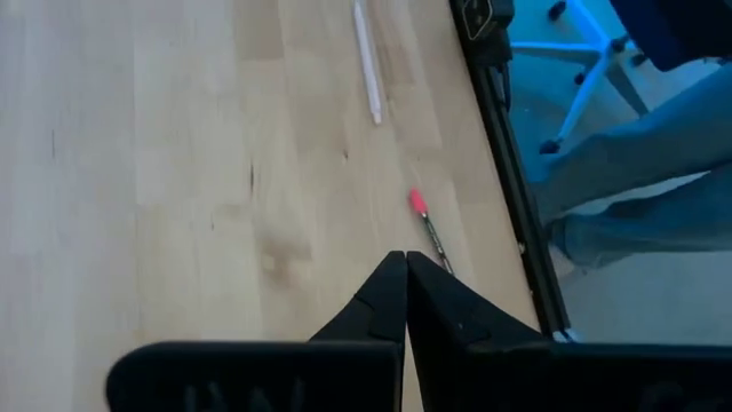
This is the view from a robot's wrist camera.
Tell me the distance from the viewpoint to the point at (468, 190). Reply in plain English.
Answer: From the lens, the point at (468, 190) is about 35.5 centimetres away.
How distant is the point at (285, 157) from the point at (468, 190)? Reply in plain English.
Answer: The Euclidean distance from the point at (468, 190) to the point at (285, 157) measures 17.5 centimetres.
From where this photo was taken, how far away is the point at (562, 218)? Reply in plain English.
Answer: In this image, the depth of the point at (562, 218) is roughly 110.2 centimetres.
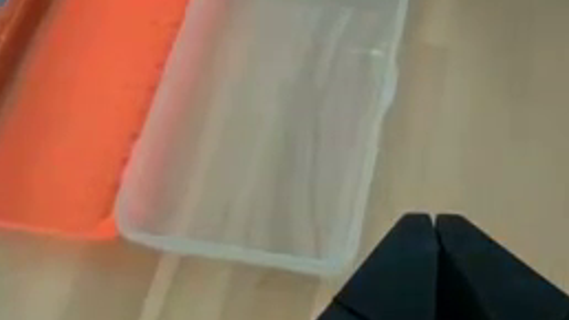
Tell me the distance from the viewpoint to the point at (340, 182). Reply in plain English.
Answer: From the lens, the point at (340, 182) is about 40.6 centimetres away.
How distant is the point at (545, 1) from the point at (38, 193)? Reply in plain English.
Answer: The Euclidean distance from the point at (38, 193) to the point at (545, 1) measures 33.3 centimetres.
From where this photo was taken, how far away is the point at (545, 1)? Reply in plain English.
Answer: In this image, the depth of the point at (545, 1) is roughly 42.5 centimetres.
